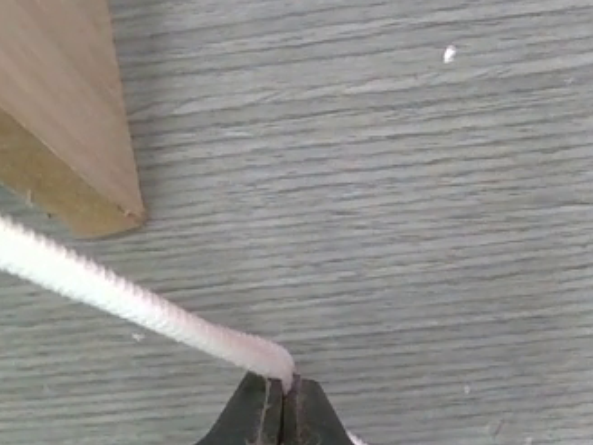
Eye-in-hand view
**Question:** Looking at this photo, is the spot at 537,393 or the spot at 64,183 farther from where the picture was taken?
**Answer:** spot at 537,393

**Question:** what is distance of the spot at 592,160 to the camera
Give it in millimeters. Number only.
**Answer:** 168

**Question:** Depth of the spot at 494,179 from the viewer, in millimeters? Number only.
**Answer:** 168

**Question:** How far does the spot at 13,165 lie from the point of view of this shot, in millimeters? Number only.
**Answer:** 121

